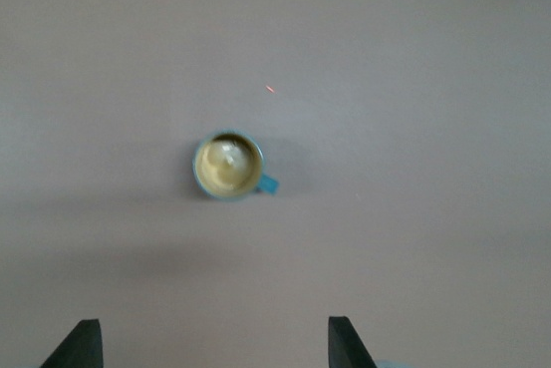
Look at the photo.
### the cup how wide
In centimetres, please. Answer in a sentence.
It measures about 9.4 cm.

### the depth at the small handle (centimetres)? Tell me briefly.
Around 52.9 cm.

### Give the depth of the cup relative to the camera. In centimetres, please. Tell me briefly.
Close to 53.6 cm.

